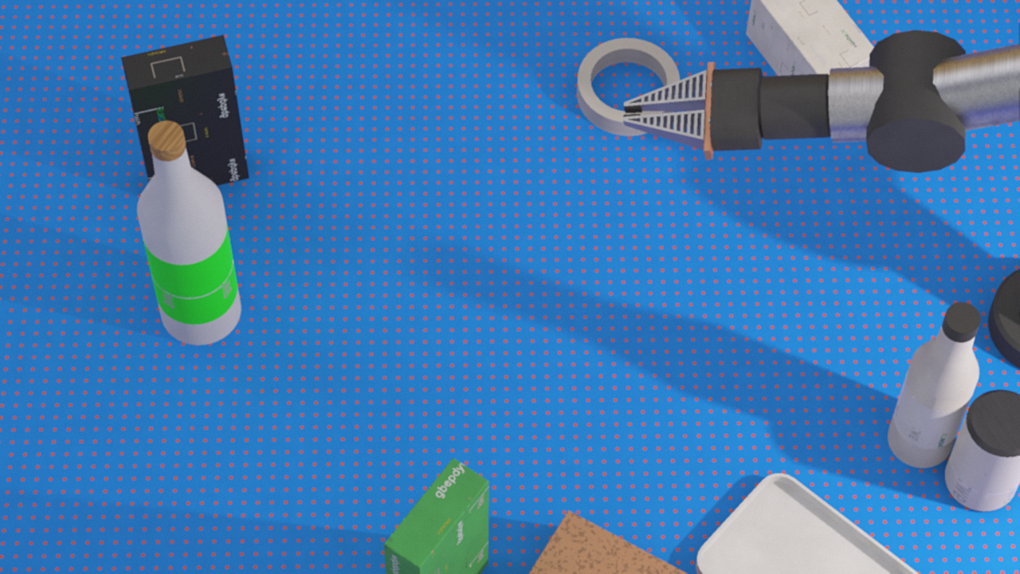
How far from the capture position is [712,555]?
7.228ft

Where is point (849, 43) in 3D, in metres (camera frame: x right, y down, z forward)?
(0.333, -0.238, 2.397)

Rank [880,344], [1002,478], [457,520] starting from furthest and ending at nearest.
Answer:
[880,344] → [1002,478] → [457,520]

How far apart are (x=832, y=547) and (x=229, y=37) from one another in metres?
0.802

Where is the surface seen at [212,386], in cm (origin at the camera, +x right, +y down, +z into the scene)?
(-27.8, 9.3, 228.5)

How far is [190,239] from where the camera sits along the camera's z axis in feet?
7.035

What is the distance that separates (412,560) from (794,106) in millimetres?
489

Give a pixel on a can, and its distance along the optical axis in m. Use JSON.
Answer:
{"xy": [986, 453], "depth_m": 2.132}

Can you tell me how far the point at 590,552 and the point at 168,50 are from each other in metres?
0.597

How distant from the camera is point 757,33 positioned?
2.464 m

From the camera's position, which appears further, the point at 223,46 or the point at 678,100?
the point at 223,46

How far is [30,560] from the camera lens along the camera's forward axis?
2.196m

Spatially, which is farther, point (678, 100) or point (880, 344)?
point (880, 344)

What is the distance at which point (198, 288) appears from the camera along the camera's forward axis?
2.217 metres

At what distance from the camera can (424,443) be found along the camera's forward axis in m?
2.258

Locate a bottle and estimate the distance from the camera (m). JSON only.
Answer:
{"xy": [936, 391], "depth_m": 2.128}

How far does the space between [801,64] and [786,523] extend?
18.53 inches

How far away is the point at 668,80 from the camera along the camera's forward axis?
95.80 inches

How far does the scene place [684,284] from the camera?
2345 mm
